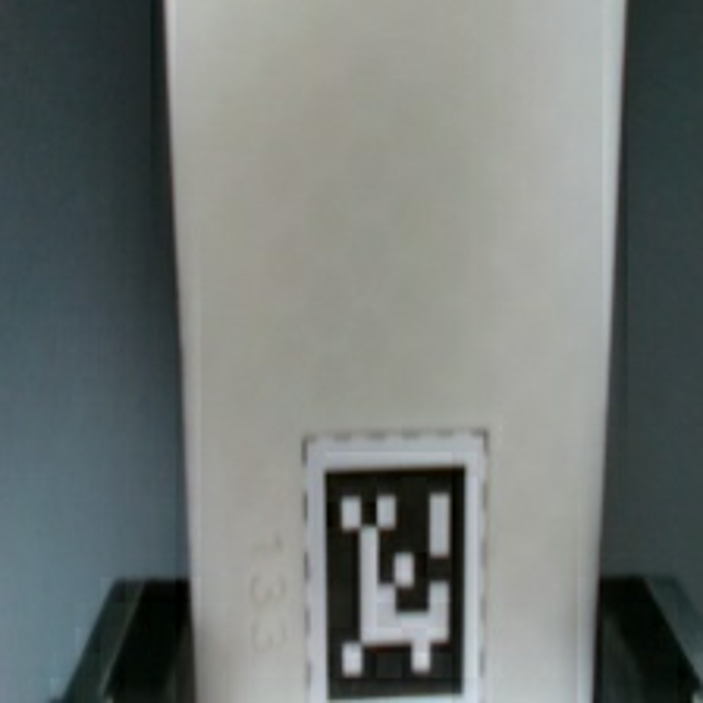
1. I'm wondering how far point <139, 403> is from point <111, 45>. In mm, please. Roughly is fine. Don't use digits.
forty-six millimetres
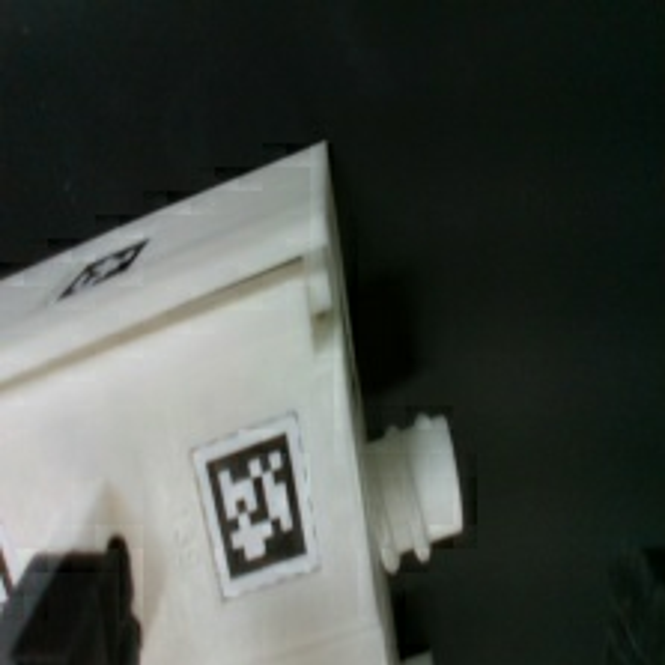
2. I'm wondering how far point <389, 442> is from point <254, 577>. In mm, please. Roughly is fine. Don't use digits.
forty-six millimetres
